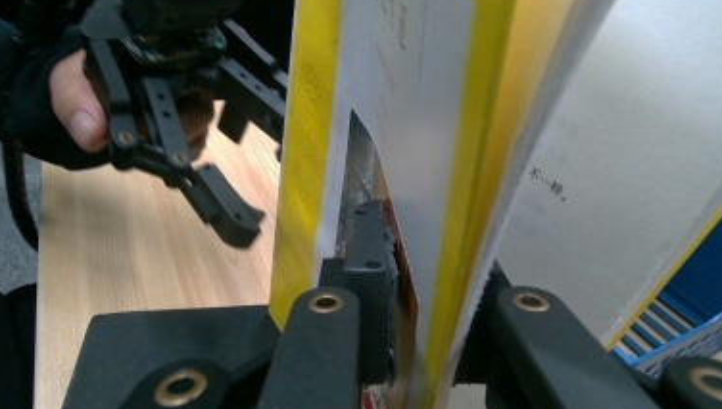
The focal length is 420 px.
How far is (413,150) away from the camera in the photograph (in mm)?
75

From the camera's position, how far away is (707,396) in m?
0.05

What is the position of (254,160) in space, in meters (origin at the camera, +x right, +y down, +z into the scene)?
(-0.116, -0.048, 0.461)

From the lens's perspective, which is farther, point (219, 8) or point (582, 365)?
point (219, 8)

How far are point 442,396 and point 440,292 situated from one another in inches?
0.83

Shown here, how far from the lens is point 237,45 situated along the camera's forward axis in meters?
0.23

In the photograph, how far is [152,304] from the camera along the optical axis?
28.1 centimetres

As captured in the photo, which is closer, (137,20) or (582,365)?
(582,365)

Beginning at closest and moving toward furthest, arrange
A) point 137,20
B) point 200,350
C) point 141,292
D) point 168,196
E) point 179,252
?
point 137,20 < point 200,350 < point 141,292 < point 179,252 < point 168,196

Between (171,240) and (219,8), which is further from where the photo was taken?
(171,240)

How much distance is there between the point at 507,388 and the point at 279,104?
0.19 m

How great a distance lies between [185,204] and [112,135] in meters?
0.21

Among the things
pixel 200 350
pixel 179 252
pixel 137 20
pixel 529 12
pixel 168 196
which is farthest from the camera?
pixel 168 196

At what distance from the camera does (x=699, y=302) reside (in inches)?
15.00

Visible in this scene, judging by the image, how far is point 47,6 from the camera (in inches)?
8.58

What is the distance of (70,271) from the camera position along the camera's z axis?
0.947 feet

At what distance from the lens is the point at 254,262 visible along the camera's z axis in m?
0.33

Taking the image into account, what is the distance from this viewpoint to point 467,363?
0.243ft

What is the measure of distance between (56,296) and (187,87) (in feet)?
0.55

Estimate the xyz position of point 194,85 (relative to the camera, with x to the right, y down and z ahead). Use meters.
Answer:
(-0.087, -0.062, 0.219)

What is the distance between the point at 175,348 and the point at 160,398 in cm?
18.9

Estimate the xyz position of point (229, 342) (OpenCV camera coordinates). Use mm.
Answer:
(-70, 74, 225)

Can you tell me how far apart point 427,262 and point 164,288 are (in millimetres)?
272
